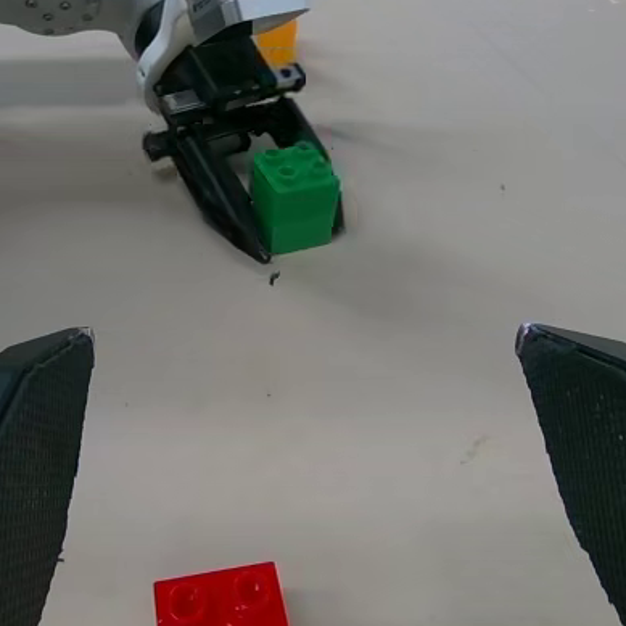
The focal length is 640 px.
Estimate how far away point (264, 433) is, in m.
0.233
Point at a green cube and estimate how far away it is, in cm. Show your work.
Position in the image: (295, 197)
Edge pixels: (285, 149), (308, 247)
Apparent size = √((308 − 285)² + (247 − 149)²) = 101 px
Actual size ≈ 4.8 cm
Depth = focal length × actual size / apparent size = 640 × 4.8 / 101 = 30.4 cm
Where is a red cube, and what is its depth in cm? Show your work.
Position in the image: (227, 620)
Edge pixels: (157, 622), (287, 612)
Apparent size = √((287 − 157)² + (622 − 612)²) = 130 px
Actual size ≈ 3.2 cm
Depth = focal length × actual size / apparent size = 640 × 3.2 / 130 = 15.8 cm
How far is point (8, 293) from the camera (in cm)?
27.4
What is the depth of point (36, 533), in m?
0.075
